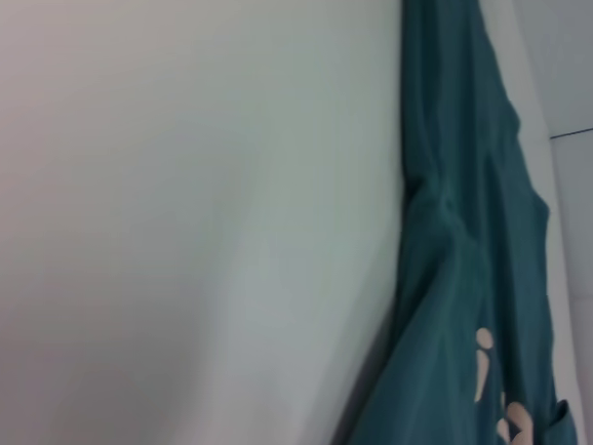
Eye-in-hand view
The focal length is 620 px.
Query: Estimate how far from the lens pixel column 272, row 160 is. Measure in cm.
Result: 20.6 cm
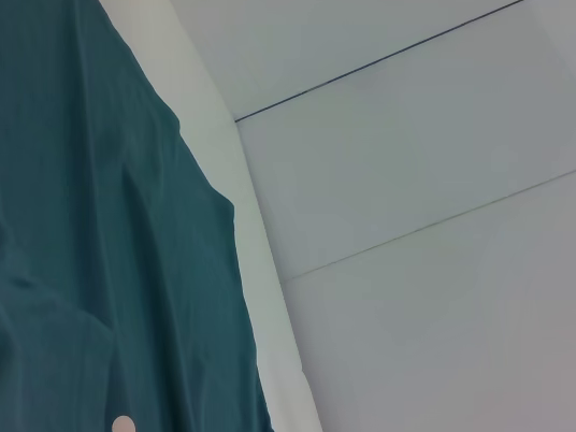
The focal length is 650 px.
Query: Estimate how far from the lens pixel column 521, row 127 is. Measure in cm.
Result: 115.1 cm
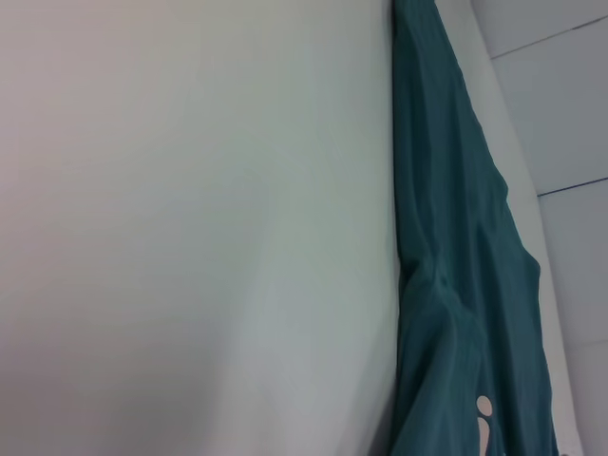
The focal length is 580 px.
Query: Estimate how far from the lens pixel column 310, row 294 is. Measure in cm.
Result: 22.7 cm
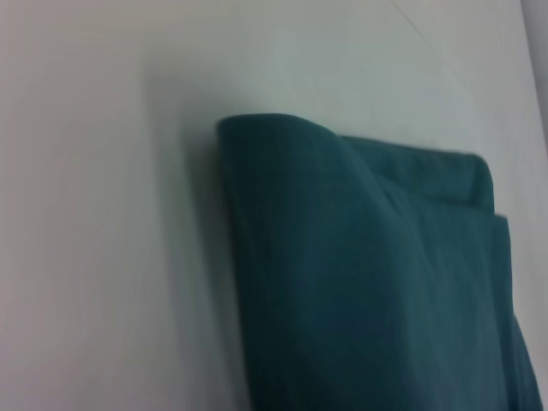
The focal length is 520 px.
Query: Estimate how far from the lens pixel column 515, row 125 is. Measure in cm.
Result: 65.7 cm
